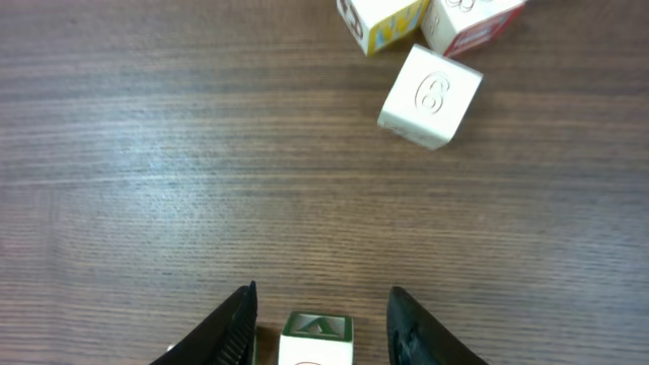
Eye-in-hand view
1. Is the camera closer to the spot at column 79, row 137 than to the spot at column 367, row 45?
no
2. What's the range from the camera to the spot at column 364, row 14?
139 millimeters
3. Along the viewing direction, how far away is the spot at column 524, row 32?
160 millimeters
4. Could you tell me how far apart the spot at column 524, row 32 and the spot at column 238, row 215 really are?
168 millimeters
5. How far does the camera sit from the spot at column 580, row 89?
156 millimeters
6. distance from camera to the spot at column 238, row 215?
167 millimeters
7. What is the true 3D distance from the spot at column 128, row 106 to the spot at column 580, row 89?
230 millimeters
